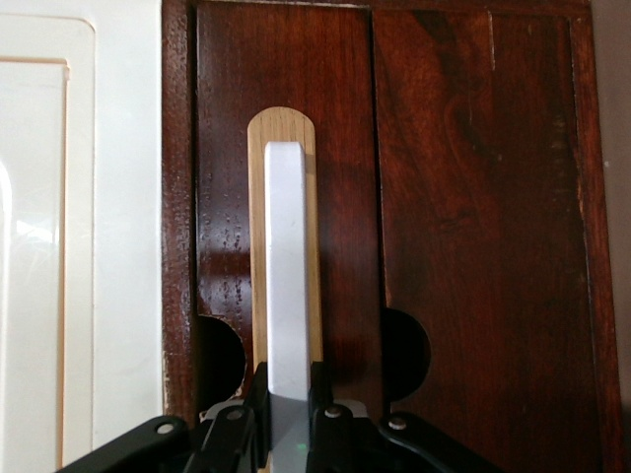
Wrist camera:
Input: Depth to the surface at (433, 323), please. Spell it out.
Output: one hundred sixty-eight millimetres
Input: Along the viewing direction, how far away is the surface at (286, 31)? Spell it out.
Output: one hundred sixty-eight millimetres
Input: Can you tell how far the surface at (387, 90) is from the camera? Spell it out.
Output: one hundred seventy-one millimetres
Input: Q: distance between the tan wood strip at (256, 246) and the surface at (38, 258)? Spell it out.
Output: ninety-one millimetres
